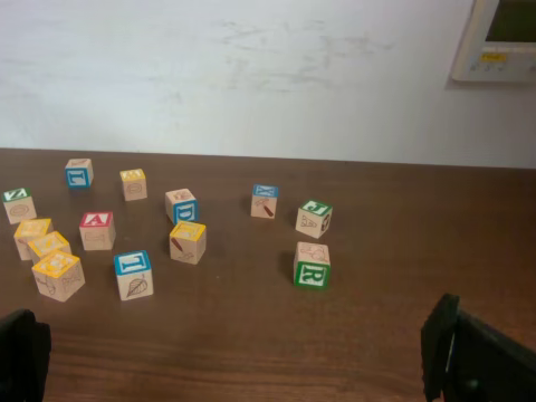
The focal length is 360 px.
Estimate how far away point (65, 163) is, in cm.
58.7
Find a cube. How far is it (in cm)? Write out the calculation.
Location: (57, 271)
Endpoints: (39, 291), (79, 259)
Span in pixels = √((79 - 39)² + (291 - 259)²) = 51 px
Actual span ≈ 4.7 cm
Depth = focal length · actual span / span in pixels = 360 · 4.7 / 51 = 33.2 cm
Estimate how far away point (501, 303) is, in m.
0.339
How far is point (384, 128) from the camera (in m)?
0.587
